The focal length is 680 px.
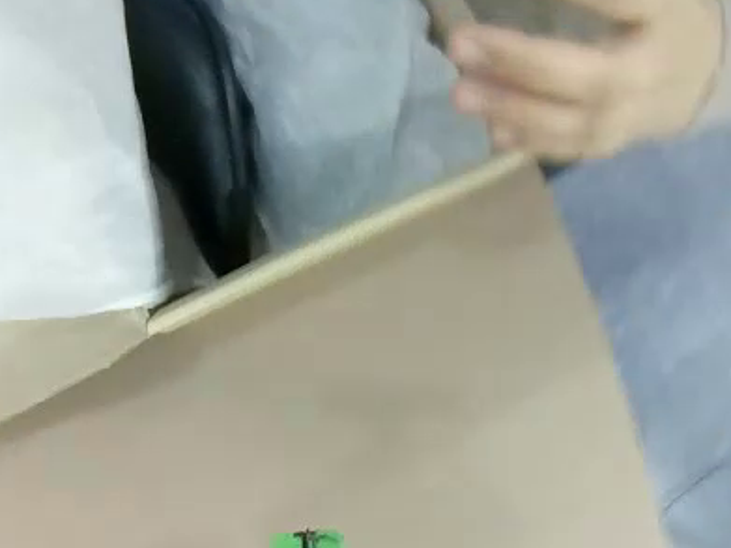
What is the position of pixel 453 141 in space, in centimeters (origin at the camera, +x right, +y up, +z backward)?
(4.8, 7.2, -36.0)

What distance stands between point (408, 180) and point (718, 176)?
4.682ft

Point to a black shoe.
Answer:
(193,98)

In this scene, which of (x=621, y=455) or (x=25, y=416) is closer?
(x=25, y=416)

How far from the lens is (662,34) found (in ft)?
0.867

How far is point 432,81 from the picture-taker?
0.361 m

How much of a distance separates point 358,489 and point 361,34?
0.909ft

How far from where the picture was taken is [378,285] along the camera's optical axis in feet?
1.417

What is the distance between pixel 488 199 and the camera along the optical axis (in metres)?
0.446

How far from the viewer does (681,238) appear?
146.9cm

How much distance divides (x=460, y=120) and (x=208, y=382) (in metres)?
0.219

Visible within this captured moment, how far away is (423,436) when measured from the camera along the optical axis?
433mm

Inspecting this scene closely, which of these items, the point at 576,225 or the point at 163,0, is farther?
the point at 576,225

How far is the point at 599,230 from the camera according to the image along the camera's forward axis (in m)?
1.432

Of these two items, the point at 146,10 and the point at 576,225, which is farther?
the point at 576,225

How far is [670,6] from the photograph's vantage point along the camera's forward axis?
259mm

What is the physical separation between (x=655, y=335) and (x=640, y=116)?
1304 mm

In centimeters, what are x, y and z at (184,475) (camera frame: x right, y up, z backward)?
(-11.5, -12.7, -40.6)
